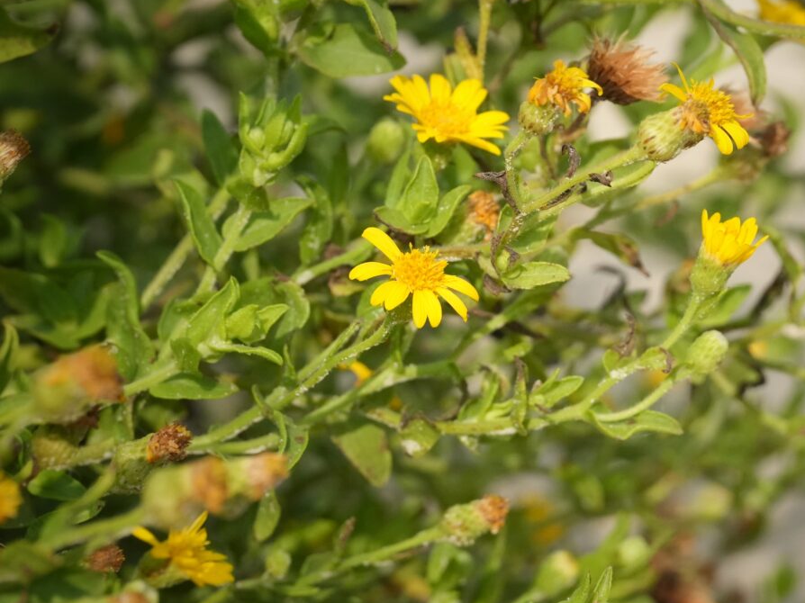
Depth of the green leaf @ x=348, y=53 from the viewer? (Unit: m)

~0.358m.

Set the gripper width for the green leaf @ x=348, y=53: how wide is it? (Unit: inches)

~0.4in.

